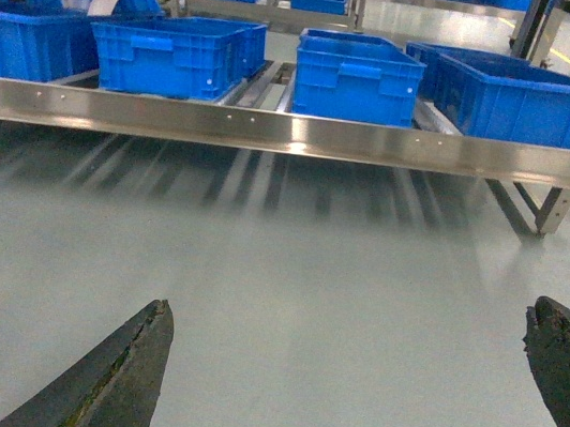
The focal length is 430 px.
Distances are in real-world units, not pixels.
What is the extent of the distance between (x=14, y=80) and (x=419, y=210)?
46.75 inches

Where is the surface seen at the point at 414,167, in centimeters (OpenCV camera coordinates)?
(32.9, -11.8, 107.8)

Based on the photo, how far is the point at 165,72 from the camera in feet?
3.703

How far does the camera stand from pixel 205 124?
107.3cm

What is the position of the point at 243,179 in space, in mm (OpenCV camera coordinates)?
(-142, -119, 1499)

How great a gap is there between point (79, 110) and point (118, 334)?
1.138 meters

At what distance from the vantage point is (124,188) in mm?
1404

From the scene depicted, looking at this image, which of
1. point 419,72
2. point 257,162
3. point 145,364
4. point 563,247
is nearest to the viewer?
point 145,364

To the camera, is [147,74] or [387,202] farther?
[387,202]

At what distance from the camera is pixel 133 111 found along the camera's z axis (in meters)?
1.072

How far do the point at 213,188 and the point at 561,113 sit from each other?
1.024 metres

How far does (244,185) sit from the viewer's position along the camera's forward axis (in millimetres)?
1464

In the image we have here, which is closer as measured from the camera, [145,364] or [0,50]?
[145,364]

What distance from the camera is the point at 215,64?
112.3 centimetres

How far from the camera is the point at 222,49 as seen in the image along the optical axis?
3.778ft

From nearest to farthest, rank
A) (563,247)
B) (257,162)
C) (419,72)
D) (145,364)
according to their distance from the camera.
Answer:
(145,364) → (419,72) → (563,247) → (257,162)

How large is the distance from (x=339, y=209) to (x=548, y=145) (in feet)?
2.009

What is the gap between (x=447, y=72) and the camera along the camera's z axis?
1.325m

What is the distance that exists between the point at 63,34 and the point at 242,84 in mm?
529

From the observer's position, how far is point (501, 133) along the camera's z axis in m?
1.056

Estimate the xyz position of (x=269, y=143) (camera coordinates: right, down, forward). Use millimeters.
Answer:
(-38, -174, 1076)

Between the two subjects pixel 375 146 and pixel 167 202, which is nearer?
pixel 375 146

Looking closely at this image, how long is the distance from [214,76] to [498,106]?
72.5 centimetres
